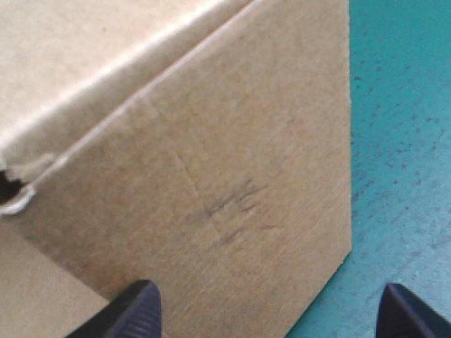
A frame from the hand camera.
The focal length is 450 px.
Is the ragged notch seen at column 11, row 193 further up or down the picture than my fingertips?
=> up
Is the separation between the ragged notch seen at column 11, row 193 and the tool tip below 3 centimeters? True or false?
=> false
